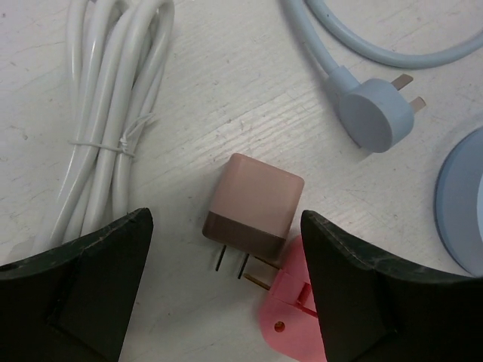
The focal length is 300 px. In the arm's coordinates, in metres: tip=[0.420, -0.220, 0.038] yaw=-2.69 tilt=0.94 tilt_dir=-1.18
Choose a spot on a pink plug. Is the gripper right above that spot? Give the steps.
Pink plug: pixel (253, 207)
Where the gripper would land: (225, 217)
Error right in the picture ≈ 0.013 m
Error up in the picture ≈ 0.005 m
Picture right, in the arm's axes = (cos(yaw), sin(yaw)) = (cos(-2.69), sin(-2.69)) = (-0.900, -0.436)
Picture up, in the arm's axes = (-sin(yaw), cos(yaw)) = (0.436, -0.900)
Move = error right · picture right + error up · picture up = 0.013 · (-0.900, -0.436) + 0.005 · (0.436, -0.900) = (-0.010, -0.010) m
Goal = tip + move = (0.420, -0.220) + (-0.010, -0.010) = (0.410, -0.230) m
Distance to move = √((-0.010)² + (-0.010)²) = 0.014 m
Lined up (within 0.02 m)? 0.014 < 0.02, so yes
